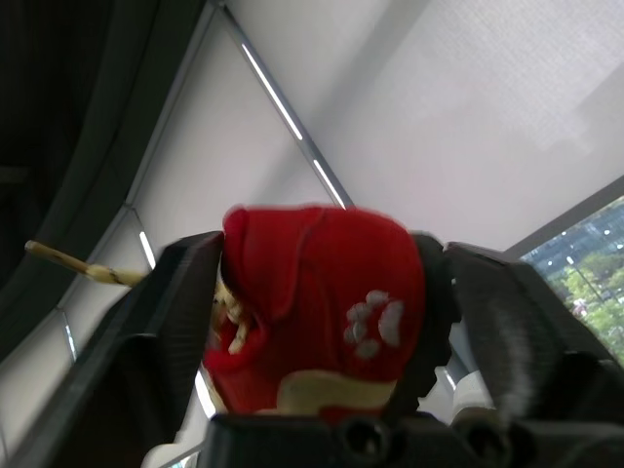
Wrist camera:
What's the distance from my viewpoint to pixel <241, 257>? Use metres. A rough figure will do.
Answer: 0.11 metres.
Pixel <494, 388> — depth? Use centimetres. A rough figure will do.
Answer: 8 centimetres.
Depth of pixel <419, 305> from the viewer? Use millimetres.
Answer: 105 millimetres.
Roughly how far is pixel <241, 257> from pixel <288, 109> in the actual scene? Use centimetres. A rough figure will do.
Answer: 110 centimetres.
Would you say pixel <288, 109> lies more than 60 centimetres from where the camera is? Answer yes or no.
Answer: Yes.
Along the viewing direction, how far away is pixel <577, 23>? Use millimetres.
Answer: 703 millimetres.
